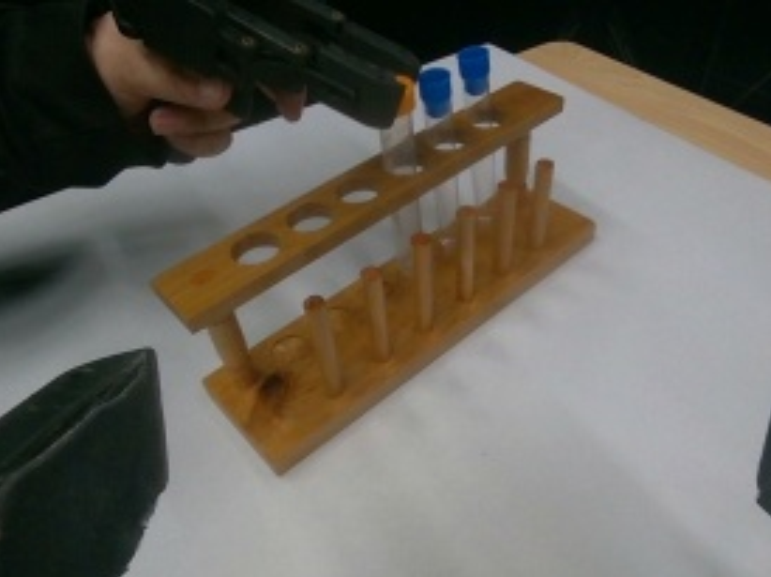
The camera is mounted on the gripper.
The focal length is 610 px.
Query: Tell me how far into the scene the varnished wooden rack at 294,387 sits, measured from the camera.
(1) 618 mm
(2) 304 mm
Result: (2)
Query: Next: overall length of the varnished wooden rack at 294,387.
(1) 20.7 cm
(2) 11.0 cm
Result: (1)
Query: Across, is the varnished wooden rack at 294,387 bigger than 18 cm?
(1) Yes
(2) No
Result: (2)
